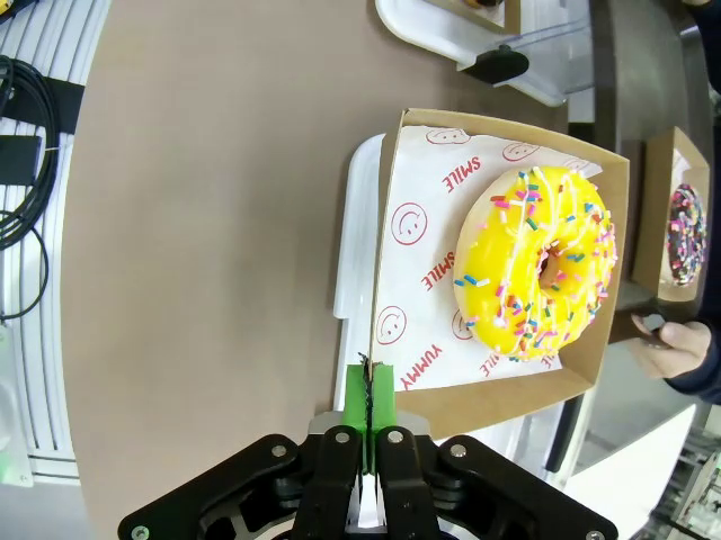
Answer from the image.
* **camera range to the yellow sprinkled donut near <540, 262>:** 173 mm
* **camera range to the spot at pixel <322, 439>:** 108 mm
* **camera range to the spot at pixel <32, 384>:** 391 mm
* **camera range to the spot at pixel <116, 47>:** 269 mm
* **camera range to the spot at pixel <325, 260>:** 392 mm
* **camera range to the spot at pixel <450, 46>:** 384 mm
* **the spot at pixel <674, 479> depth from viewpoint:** 3412 mm
